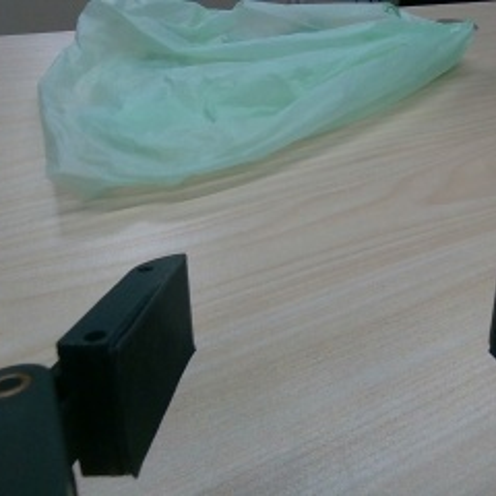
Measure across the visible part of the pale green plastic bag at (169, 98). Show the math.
True span ≈ 24.3 cm
Edge pixels: (40, 98), (401, 98)
Apparent span = 401 - 40 = 361 px
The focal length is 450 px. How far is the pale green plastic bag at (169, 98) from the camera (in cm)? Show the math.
Depth = focal length · true span / apparent span = 450 · 24.3 / 361 = 30.3 cm
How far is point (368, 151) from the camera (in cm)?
28.0
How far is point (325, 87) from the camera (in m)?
0.285
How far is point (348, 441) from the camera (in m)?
0.141
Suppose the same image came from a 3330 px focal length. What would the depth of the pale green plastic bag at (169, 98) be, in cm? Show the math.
Depth = focal length · true span / apparent span = 3330 · 24.3 / 361 = 224.2 cm
